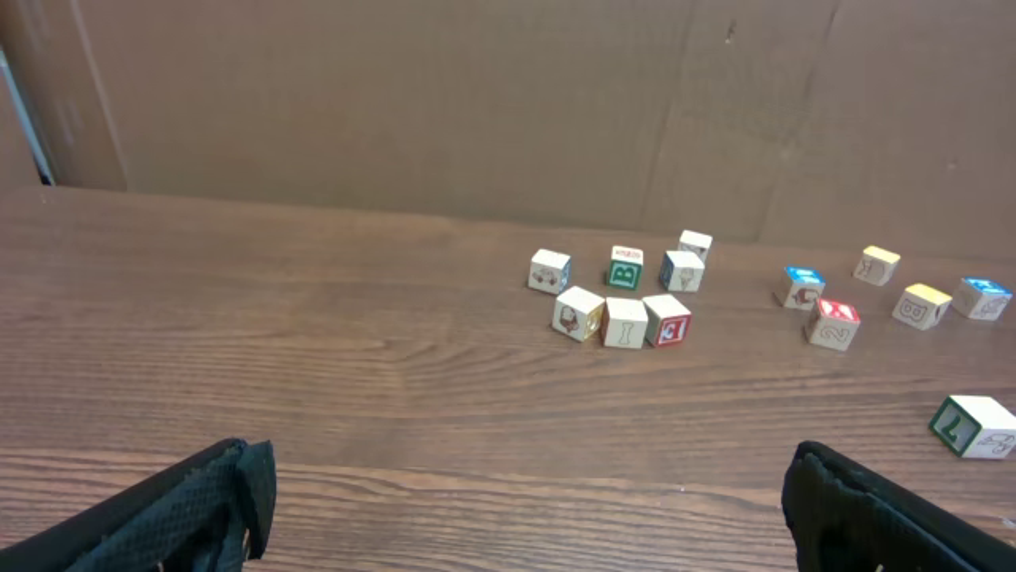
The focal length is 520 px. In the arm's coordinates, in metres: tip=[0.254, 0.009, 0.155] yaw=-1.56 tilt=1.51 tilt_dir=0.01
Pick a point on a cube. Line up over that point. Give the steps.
Cube: pixel (972, 423)
Where the gripper would land: below the image
Offset right in the image ≈ 0.317 m
Offset up in the image ≈ 0.181 m
Image right, in the arm's axes = (cos(yaw), sin(yaw)) = (cos(-1.56), sin(-1.56)) = (0.011, -1.000)
Image up, in the arm's axes = (-sin(yaw), cos(yaw)) = (1.000, 0.011)
Move = offset right × image right + offset up × image up = 0.317 × (0.011, -1.000) + 0.181 × (1.000, 0.011) = (0.184, -0.315) m
Target = tip + move = (0.254, 0.009) + (0.184, -0.315) = (0.438, -0.306) m
Distance to move = √(0.184² + (-0.315)²) = 0.365 m
Lined up before the move (within 0.02 m)? 0.365 ≥ 0.02, so no
